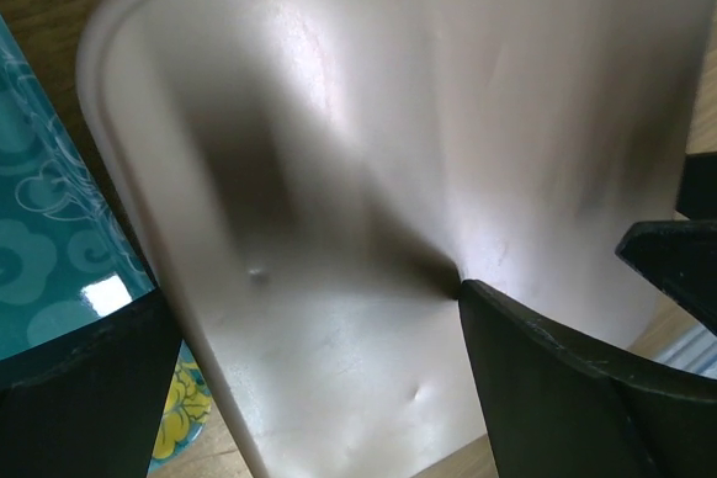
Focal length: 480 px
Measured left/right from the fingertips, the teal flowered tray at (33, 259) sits 9.1 cm to the left.
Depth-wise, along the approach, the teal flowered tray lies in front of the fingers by 0.9 cm.
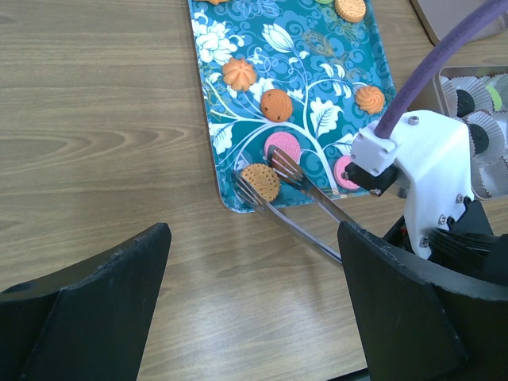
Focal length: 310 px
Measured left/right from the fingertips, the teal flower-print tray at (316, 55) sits 8.3 cm to the right.
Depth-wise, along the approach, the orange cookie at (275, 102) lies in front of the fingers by 24.3 cm.
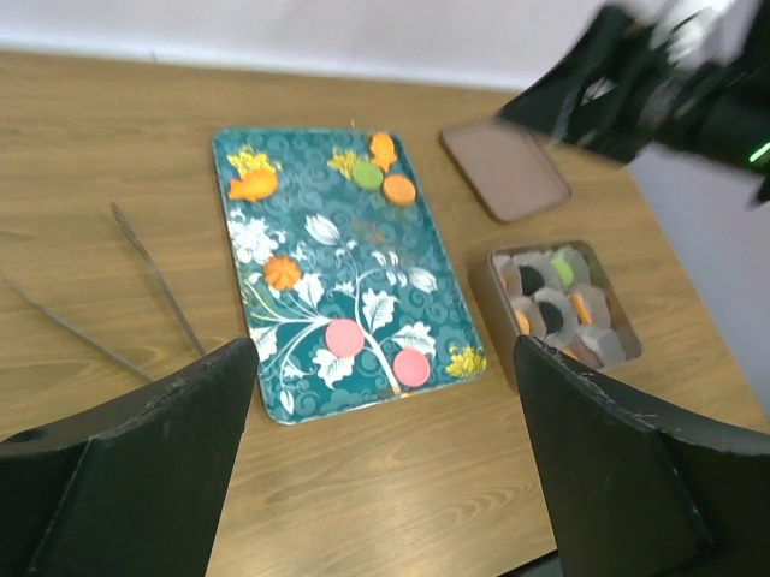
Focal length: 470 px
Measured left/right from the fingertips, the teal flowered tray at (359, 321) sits 3.2 cm to the left.
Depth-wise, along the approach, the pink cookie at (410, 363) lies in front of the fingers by 19.6 cm.
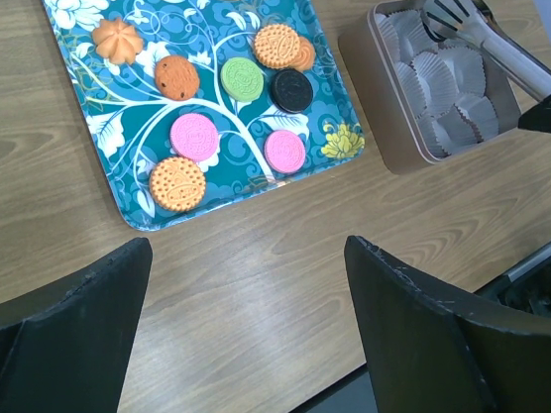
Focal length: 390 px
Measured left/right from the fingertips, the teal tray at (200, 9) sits 4.7 cm to the left.
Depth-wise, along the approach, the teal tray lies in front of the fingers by 30.9 cm.
